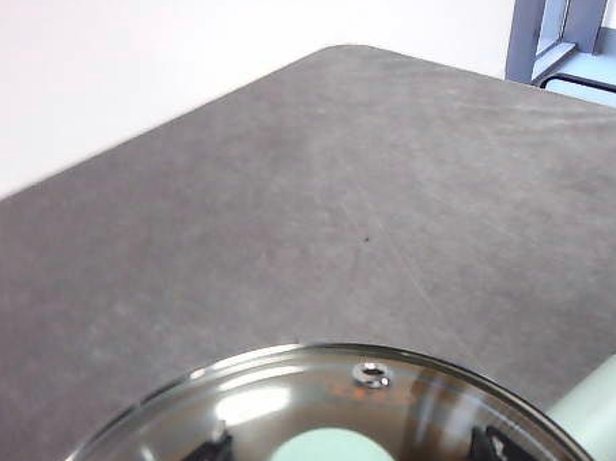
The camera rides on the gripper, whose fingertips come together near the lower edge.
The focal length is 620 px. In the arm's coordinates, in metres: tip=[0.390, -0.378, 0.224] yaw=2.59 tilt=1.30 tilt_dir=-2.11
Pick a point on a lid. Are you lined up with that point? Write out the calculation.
Lid: at (418, 403)
Spot straight below the gripper: (362, 459)
Offset right in the picture ≈ 0.016 m
Offset up in the picture ≈ 0.056 m
Picture right, in the arm's axes = (cos(yaw), sin(yaw)) = (cos(2.59), sin(2.59)) = (-0.852, 0.524)
Picture up, in the arm's axes = (-sin(yaw), cos(yaw)) = (-0.524, -0.852)
Move = offset right × picture right + offset up × picture up = 0.016 × (-0.852, 0.524) + 0.056 × (-0.524, -0.852) = (-0.043, -0.039) m
Target = tip + move = (0.390, -0.378) + (-0.043, -0.039) = (0.347, -0.417) m
Length of the move = √((-0.043)² + (-0.039)²) = 0.058 m
Lined up (within 0.02 m)? 0.058 ≥ 0.02, so no
